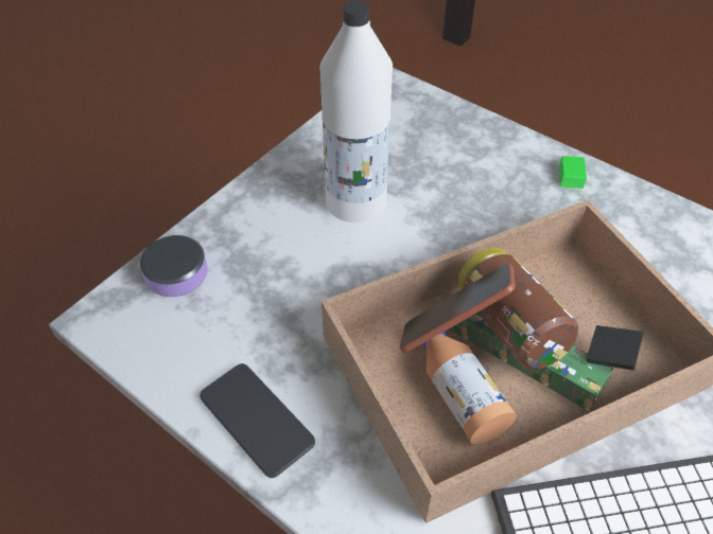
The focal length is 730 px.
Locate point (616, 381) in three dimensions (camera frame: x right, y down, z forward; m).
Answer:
(0.306, 0.135, 0.874)

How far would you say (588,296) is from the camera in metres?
0.954

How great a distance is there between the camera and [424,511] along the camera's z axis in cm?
75.3

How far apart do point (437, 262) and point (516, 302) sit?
0.129 m

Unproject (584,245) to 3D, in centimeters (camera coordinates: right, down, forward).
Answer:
(30.5, -2.9, 99.4)

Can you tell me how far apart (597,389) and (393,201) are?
1.304 feet

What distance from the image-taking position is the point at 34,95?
2.648 meters

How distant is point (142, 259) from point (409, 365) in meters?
0.374

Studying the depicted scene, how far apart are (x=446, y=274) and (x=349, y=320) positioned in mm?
136

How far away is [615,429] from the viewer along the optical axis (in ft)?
2.711

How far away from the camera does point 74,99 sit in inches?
103.73

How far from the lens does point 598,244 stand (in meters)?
0.963

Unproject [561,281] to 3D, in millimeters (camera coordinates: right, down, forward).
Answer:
(268, 19, 969)

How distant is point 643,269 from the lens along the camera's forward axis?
2.949 ft

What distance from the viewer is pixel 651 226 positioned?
103.6 centimetres

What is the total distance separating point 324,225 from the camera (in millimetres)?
1037

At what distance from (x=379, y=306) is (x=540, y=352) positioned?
21.0 centimetres

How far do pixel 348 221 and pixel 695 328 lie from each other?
1.510 ft
